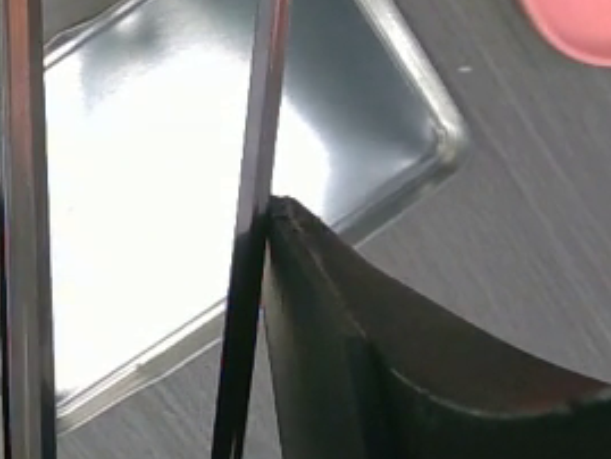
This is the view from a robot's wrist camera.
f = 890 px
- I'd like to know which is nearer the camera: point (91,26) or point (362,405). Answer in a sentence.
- Point (362,405) is closest.
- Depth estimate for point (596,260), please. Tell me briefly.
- Somewhere near 36.3 cm.
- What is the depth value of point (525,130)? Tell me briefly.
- About 34.2 cm from the camera.
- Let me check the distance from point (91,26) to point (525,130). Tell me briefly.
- Approximately 16.3 cm.
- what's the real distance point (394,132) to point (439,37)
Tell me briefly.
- Approximately 3.8 cm.
